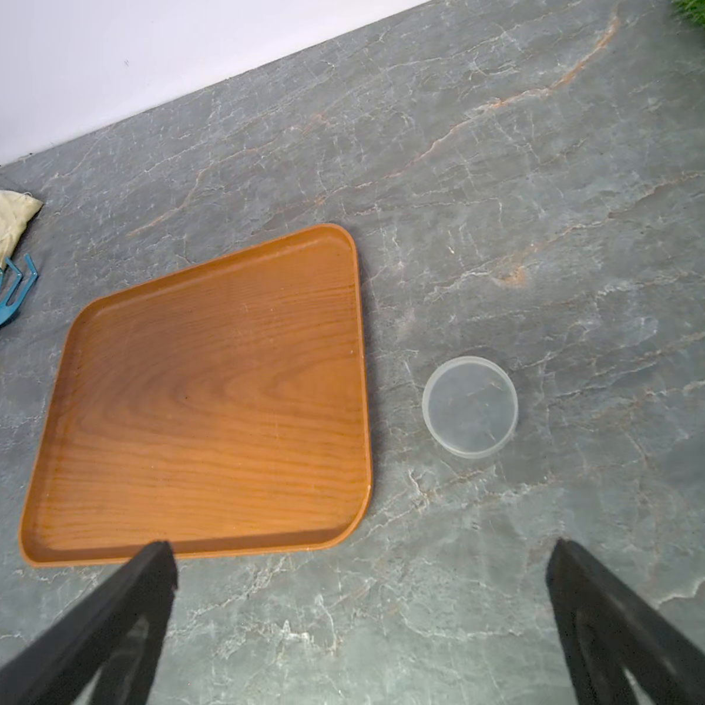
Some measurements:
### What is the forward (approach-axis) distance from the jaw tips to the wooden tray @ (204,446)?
17.0 centimeters

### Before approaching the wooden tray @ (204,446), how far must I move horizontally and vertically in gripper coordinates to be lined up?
left: 11.8 centimeters / down: 11.0 centimeters

